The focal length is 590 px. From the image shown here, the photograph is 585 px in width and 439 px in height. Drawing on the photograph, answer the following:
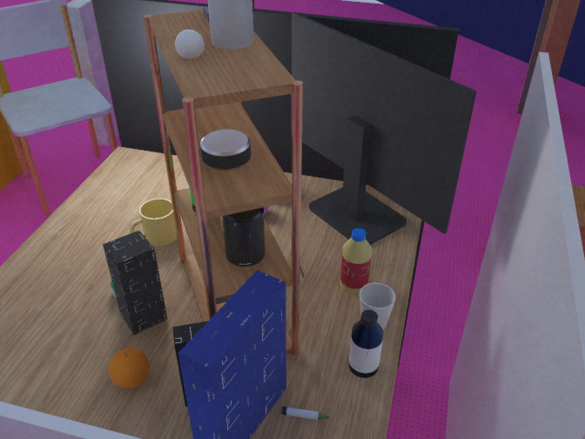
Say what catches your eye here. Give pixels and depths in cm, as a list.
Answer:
- bottle (366, 345): 107.3 cm
- mug (159, 226): 140.2 cm
- marker (303, 413): 105.4 cm

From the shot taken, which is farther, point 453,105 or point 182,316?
point 182,316

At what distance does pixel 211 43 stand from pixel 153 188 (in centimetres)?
76.6

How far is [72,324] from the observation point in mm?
1236

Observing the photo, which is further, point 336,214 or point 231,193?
point 336,214

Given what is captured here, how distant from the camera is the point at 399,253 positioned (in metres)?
1.419

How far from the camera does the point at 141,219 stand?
4.603ft

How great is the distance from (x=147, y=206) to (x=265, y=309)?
648 millimetres

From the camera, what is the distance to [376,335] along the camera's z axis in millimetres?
1072

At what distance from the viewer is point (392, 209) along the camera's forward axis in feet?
5.053

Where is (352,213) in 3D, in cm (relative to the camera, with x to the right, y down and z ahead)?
(15.2, -1.4, 149.7)

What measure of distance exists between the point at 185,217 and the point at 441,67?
721mm

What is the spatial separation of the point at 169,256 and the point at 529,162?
83.0 cm

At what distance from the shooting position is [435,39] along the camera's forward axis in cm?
138.9

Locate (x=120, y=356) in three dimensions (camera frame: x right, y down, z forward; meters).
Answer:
(-0.317, 0.253, 1.086)

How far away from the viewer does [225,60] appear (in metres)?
0.884

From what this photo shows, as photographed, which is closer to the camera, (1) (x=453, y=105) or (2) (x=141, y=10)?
(1) (x=453, y=105)

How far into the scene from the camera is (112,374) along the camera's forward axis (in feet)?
3.534
